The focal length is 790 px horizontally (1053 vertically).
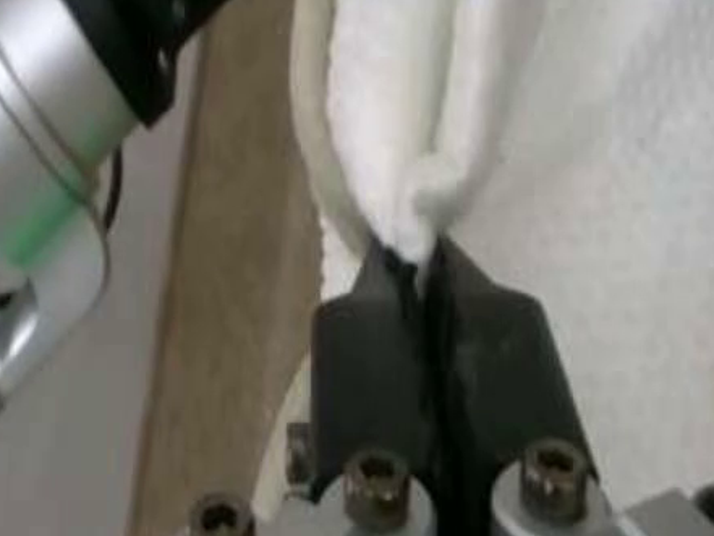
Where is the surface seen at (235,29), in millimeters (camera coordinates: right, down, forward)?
(-131, -192, 843)

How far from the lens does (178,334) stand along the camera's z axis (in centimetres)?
80.5

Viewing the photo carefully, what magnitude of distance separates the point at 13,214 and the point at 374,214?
147 millimetres

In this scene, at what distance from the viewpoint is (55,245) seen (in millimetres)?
252

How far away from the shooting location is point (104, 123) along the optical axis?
0.804 feet

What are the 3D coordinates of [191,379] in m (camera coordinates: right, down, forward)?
(-0.165, 0.083, 0.779)

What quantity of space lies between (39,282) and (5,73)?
0.05 m

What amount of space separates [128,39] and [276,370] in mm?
491

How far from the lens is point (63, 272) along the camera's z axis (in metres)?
0.26

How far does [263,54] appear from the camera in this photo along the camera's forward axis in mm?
809

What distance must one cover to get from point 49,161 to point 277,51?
57.9 cm

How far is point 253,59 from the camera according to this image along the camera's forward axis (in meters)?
0.82

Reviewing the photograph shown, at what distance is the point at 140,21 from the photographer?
245 mm

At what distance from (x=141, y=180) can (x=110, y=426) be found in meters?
0.19

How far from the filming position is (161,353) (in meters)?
0.81

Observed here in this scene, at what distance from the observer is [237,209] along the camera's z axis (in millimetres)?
788

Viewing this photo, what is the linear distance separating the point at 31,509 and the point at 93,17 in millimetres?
558

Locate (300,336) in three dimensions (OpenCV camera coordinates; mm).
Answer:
(-52, 46, 709)
